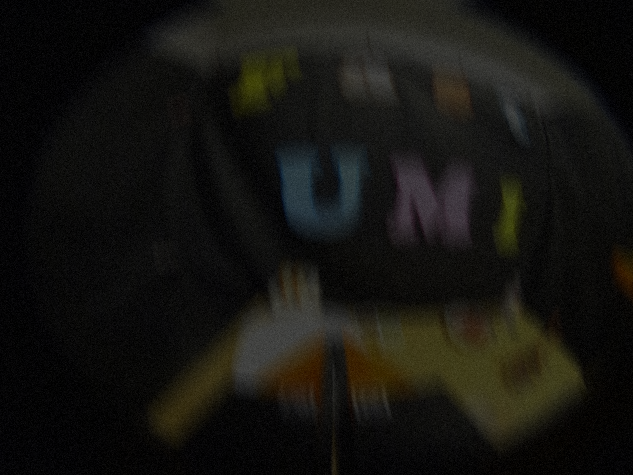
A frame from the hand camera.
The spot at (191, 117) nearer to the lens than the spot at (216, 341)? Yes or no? yes
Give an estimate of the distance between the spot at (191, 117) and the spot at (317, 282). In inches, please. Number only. 38.3
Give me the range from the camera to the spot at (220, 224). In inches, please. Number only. 30.3
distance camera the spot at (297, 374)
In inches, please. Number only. 3.7
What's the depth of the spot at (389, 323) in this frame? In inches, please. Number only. 25.1
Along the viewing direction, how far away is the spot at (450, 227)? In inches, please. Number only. 26.9
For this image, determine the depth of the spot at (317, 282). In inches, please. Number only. 26.9
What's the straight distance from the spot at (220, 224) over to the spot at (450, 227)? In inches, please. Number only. 34.9
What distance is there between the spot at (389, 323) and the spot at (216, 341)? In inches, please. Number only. 32.9
